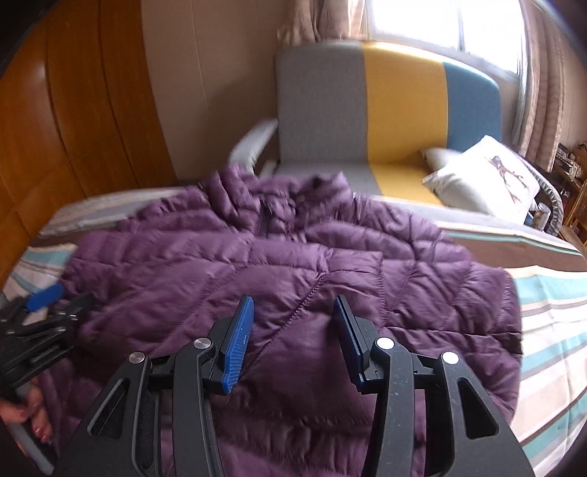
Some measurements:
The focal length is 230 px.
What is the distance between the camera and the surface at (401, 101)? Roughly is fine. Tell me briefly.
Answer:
The distance from the camera to the surface at (401, 101) is 28 inches.
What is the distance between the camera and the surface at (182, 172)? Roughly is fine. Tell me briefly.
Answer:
The distance from the camera to the surface at (182, 172) is 58 inches.
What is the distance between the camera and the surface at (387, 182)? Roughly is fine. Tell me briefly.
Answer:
The distance from the camera to the surface at (387, 182) is 29 inches.
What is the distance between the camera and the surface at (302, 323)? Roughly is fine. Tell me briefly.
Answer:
The distance from the camera to the surface at (302, 323) is 5 inches.
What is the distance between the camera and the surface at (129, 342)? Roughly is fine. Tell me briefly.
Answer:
The distance from the camera to the surface at (129, 342) is 4 inches.
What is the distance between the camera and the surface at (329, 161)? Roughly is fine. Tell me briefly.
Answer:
The distance from the camera to the surface at (329, 161) is 35 inches.
